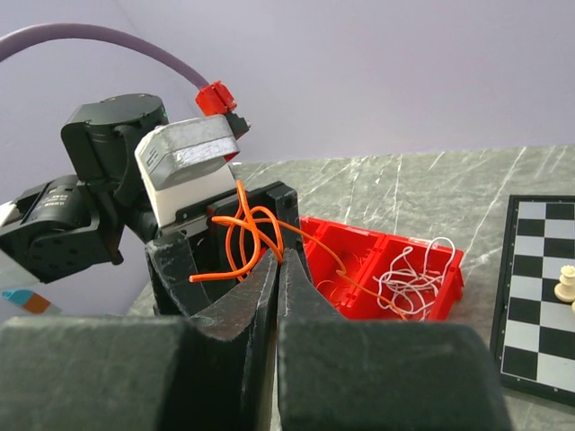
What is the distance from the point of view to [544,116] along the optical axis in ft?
2.059

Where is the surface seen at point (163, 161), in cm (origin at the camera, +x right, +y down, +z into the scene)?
(-6.6, -2.7, 17.7)

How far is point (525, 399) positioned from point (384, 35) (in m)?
0.607

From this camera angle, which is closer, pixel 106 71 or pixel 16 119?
pixel 16 119

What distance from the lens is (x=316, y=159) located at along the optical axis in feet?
3.120

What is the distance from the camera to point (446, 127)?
2.378 feet

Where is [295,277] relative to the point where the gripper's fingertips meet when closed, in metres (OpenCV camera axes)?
(0.006, 0.001, -0.041)

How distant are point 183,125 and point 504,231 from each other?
1.784 ft

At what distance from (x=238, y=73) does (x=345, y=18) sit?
314 mm

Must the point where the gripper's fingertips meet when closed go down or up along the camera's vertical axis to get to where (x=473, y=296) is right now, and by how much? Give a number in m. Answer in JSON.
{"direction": "down", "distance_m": 0.105}

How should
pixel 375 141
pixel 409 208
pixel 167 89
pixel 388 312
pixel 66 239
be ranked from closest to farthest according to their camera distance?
pixel 66 239
pixel 388 312
pixel 409 208
pixel 375 141
pixel 167 89

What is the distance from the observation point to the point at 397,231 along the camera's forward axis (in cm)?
66.8

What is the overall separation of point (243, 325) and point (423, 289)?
0.529m

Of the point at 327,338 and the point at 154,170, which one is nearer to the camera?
the point at 327,338

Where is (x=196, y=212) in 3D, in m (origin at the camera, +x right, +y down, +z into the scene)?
(-0.060, -0.001, 0.218)

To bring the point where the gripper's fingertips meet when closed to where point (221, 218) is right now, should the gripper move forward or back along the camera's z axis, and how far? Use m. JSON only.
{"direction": "forward", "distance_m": 0.060}

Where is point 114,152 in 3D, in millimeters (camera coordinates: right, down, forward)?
(-122, -42, 239)

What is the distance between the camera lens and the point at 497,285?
0.520 metres

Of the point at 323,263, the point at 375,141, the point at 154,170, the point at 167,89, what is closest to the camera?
the point at 154,170

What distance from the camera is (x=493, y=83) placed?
62.5cm

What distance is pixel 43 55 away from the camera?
73.3 cm

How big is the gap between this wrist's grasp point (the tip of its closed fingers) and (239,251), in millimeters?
93

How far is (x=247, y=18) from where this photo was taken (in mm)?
744

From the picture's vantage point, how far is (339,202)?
0.793 m

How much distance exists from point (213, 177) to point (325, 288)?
0.470m

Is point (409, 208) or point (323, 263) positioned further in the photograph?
point (409, 208)

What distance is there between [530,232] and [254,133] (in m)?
0.712
